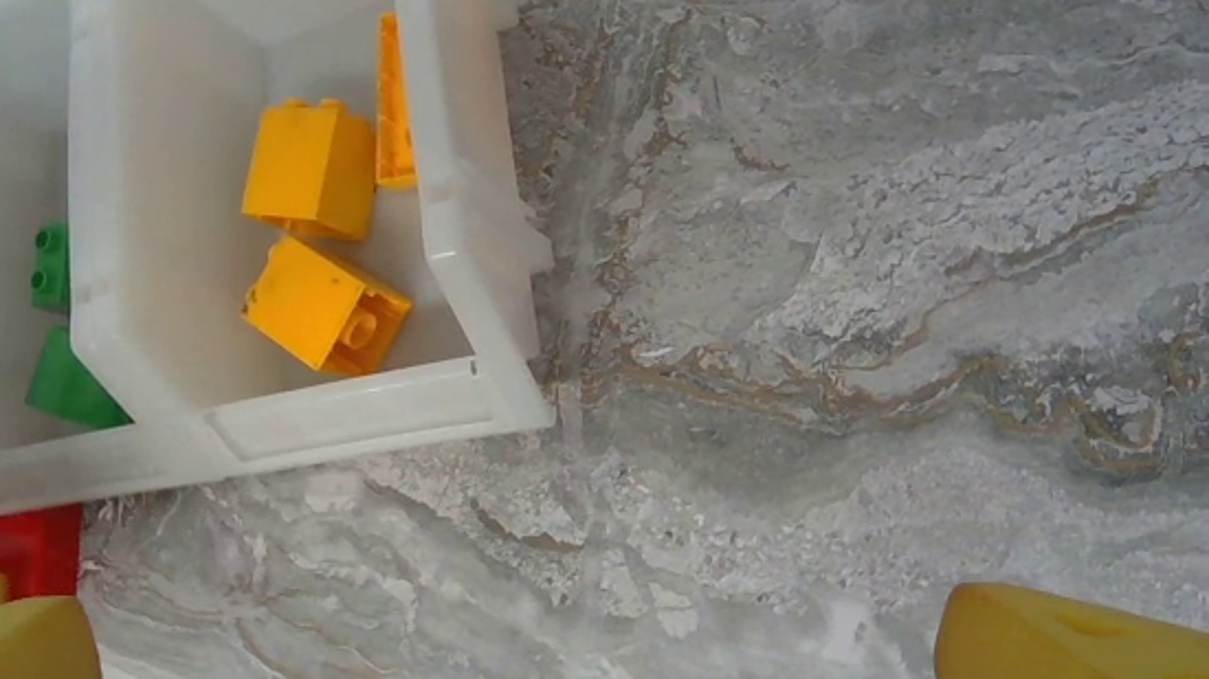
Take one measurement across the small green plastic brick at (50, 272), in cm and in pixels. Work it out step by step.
Actual size: about 3.4 cm
Opposite edges: (50, 225), (50, 310)
Apparent size = 310 - 225 = 85 px
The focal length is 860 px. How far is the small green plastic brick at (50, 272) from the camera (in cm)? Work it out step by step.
Distance = focal length * actual size / apparent size = 860 * 3.4 / 85 = 34.4 cm
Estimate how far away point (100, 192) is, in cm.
26.2
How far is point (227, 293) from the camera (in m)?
0.30
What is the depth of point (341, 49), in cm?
32.9
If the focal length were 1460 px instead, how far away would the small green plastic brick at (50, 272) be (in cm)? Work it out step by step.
Distance = focal length * actual size / apparent size = 1460 * 3.4 / 85 = 58.4 cm
